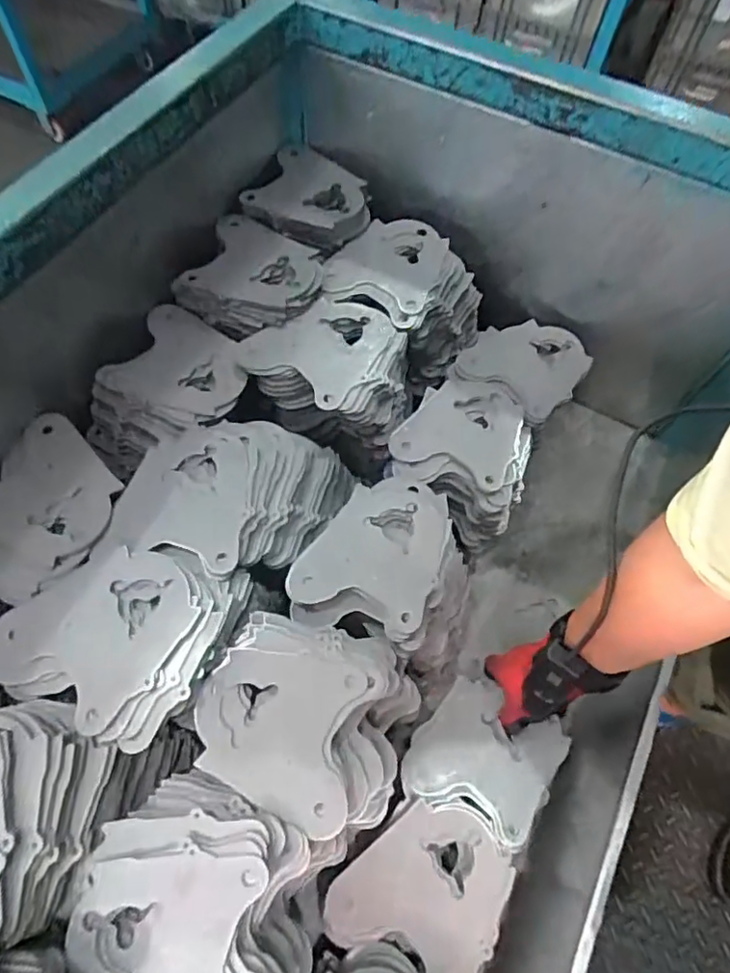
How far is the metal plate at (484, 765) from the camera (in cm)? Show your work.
Edge pixels: (417, 728), (549, 797)
Physical size ≈ 15.5 cm
Size in pixels = sqrt((549 - 417)^2 + (797 - 728)^2) = 149 px
Focal length ≈ 580 px
Depth = focal length * physical size / size in pixels = 580 * 15.5 / 149 = 60.3 cm
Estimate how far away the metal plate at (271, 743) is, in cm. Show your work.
Edge pixels: (307, 650), (308, 838)
Physical size ≈ 15.6 cm
Size in pixels = sqrt((308 - 307)^2 + (838 - 650)^2) = 188 px
Depth = focal length * physical size / size in pixels = 580 * 15.6 / 188 = 48.1 cm
